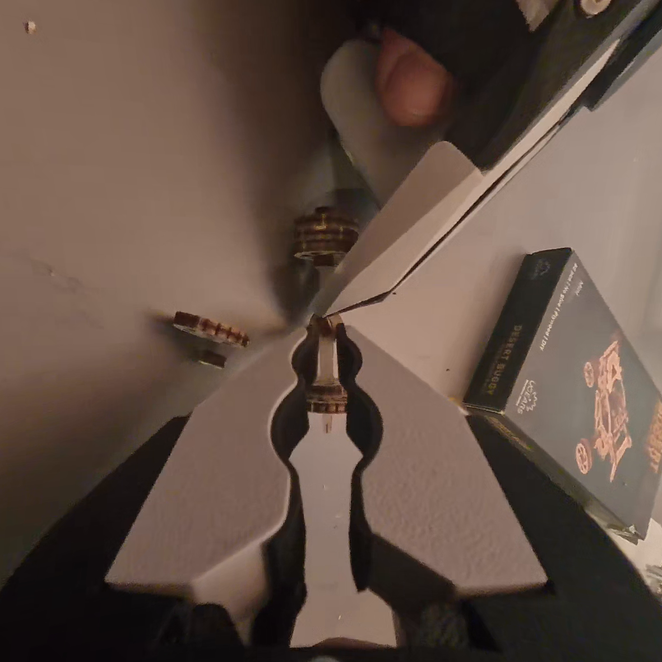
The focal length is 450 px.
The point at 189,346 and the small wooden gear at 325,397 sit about 5 centimeters from each other.
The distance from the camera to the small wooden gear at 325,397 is 14 centimeters.
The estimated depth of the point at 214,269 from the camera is 14 centimeters.
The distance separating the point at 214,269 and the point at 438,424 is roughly 9 centimeters.
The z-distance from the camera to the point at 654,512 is 37 centimeters.
